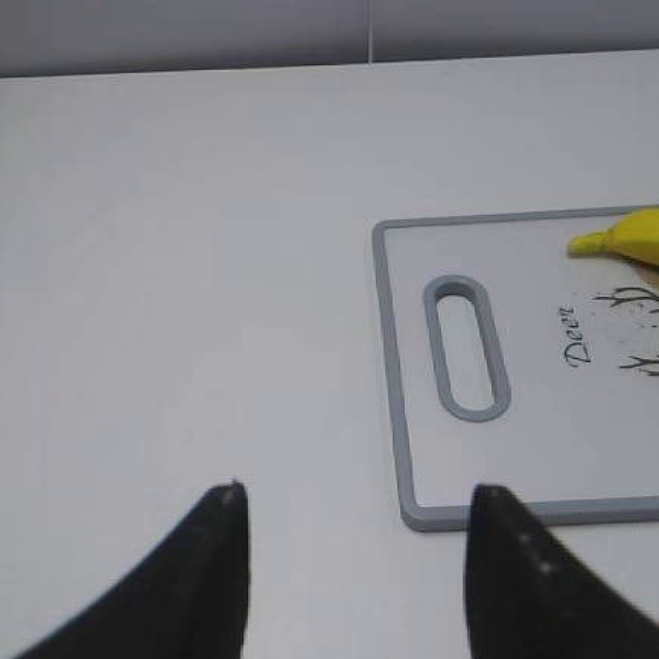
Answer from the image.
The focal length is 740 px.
lens-to-cutting board near 408,455 distance	39.8 centimetres
the cutting board near 408,455 L-R distance from jaws	right 3.1 centimetres
